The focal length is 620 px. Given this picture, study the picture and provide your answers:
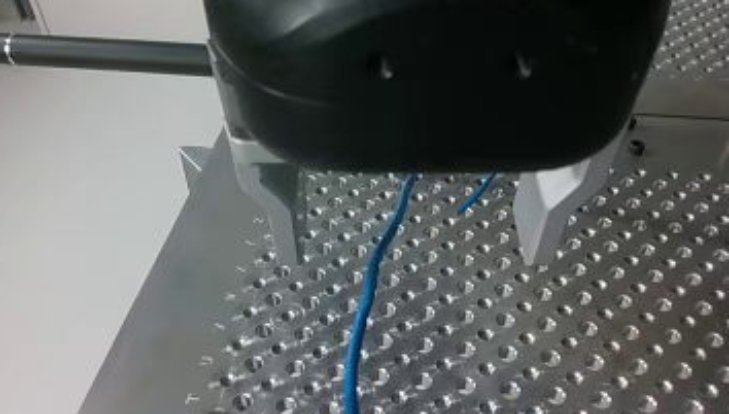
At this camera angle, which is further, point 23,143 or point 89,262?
point 23,143

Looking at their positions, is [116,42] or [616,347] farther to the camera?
[116,42]

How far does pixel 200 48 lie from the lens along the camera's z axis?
1.925 feet

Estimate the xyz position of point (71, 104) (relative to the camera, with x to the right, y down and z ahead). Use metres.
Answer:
(-0.795, -0.279, 1.704)

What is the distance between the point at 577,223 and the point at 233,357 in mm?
211

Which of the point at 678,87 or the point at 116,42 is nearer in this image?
the point at 678,87

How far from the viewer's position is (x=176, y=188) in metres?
1.457

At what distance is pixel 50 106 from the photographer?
1699mm

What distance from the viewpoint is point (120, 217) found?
1391 millimetres

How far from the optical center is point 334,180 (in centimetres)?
40.3

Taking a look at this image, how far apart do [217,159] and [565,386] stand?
259mm

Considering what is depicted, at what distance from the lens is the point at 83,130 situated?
1617 mm

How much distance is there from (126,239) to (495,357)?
1.181m

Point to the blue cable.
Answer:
(365,309)

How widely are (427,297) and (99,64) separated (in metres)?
0.431

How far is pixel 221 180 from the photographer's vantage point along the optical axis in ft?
1.329

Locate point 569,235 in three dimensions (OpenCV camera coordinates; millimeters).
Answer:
(119, 17, 364)

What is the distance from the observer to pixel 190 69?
58.9 cm
